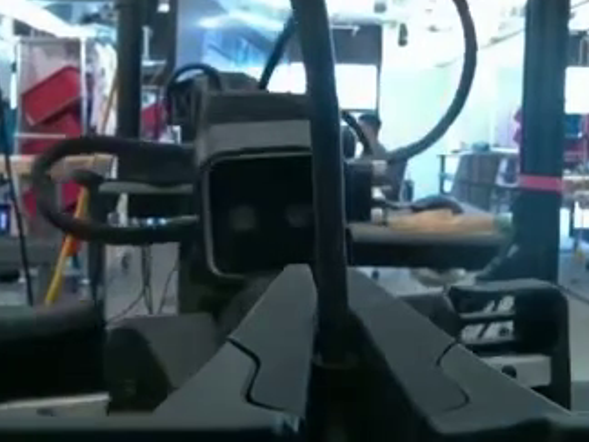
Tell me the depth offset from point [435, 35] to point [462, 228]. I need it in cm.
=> -335.8 centimeters.
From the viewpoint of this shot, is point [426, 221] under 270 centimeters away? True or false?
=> True.
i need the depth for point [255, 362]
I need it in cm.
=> 7.0 centimeters.
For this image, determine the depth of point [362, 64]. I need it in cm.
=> 448.7 centimeters.
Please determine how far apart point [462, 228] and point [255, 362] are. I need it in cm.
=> 100.4 centimeters.
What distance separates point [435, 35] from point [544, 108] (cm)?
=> 405.0 centimeters.
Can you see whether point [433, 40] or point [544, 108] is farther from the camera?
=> Point [433, 40].
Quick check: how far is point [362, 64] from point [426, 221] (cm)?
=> 361.6 centimeters.
